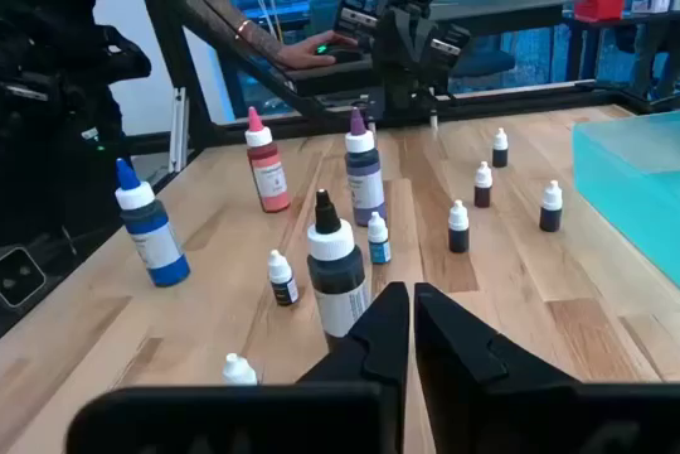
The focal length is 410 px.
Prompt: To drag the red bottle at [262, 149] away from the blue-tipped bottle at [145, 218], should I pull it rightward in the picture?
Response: Yes.

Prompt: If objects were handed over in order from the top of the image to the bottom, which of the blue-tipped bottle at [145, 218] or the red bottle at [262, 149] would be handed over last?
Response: The blue-tipped bottle.

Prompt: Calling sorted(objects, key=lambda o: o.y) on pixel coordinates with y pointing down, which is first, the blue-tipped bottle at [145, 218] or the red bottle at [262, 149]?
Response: The red bottle.

